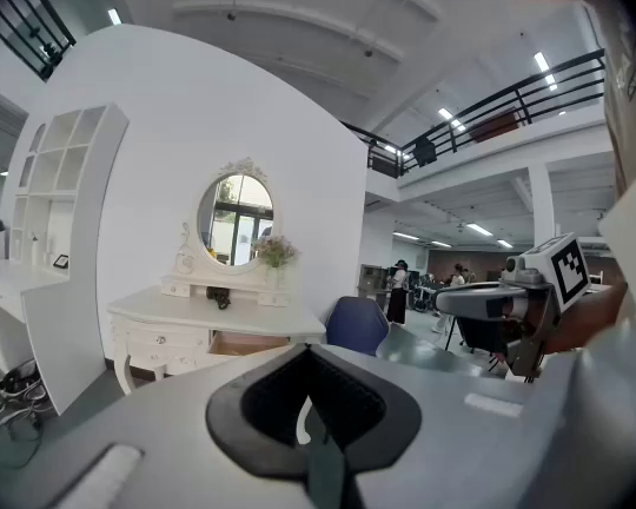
The dressing table at 204,317 lies at roughly 0.62 meters from the camera.
Of pixel 307,177 and pixel 386,264, the one in front from the camera's view is pixel 307,177.
Relative to the camera, pixel 456,218 sits at a depth of 4.07 meters.
Seen from the camera, pixel 276,319 lies at a depth of 0.76 meters.
The distance between the camera and pixel 388,191 comes out to 3.24 meters.
Judging by eye, pixel 379,284 is 4.31 meters from the camera.
